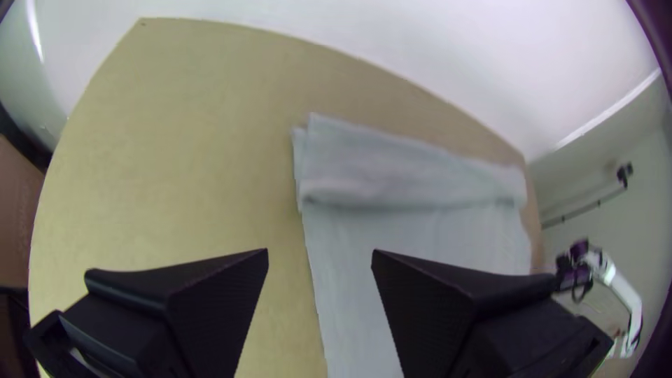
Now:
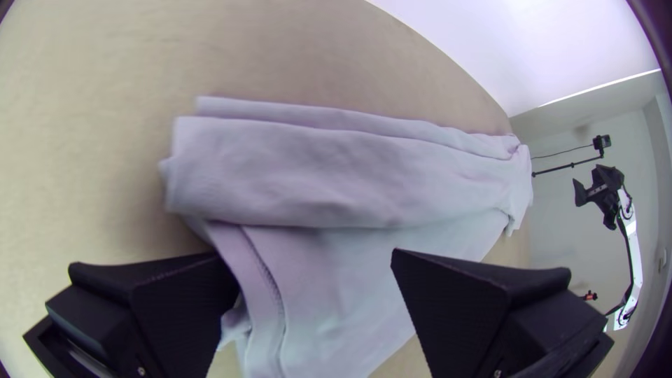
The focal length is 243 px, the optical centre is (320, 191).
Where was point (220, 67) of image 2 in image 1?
[311, 110]
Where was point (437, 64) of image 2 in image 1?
[436, 115]
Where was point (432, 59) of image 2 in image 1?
[433, 111]
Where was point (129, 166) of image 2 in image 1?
[275, 136]
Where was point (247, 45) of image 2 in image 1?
[322, 102]
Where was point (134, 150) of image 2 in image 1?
[278, 132]
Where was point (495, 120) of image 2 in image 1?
[500, 158]
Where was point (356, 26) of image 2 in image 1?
[377, 94]
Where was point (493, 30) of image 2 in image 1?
[484, 84]
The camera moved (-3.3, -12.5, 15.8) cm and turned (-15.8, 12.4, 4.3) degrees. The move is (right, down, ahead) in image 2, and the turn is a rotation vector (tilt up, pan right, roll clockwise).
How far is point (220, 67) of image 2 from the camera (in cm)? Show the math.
Same point in image 1: (311, 110)
Lens distortion: too large to triangulate
Estimated depth ≈ 11.7 cm
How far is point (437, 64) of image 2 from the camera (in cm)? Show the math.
Same point in image 1: (436, 115)
Lens distortion: too large to triangulate
Estimated depth ≈ 28.5 cm
